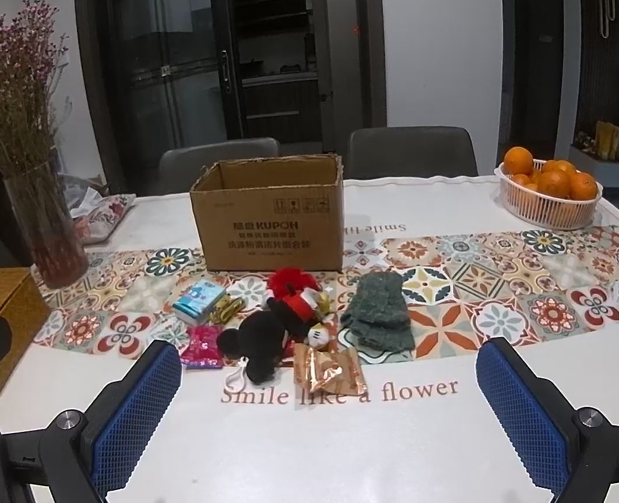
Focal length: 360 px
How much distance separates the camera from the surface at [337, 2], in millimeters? around 1501 millimeters
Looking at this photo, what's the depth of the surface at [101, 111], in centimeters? around 164.1 centimeters
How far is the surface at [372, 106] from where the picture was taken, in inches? around 61.8 inches
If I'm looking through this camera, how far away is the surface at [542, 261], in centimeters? around 53.9 centimeters
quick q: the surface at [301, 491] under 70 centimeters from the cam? yes
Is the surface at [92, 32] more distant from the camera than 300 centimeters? no
